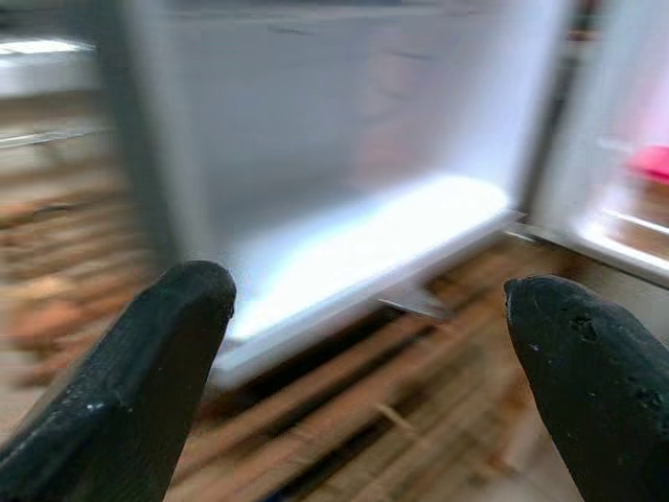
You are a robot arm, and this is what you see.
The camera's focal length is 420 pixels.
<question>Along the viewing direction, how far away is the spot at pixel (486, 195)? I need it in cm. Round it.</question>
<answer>~47 centimetres</answer>
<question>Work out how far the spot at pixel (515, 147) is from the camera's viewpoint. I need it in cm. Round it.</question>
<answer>~46 centimetres</answer>
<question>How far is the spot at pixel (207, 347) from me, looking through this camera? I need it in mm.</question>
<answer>~88 millimetres</answer>
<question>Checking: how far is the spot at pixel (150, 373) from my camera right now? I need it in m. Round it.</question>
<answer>~0.06 metres</answer>
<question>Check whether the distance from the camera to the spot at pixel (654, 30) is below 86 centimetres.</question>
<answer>yes</answer>
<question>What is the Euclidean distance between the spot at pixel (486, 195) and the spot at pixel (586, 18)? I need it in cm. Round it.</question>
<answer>~18 centimetres</answer>
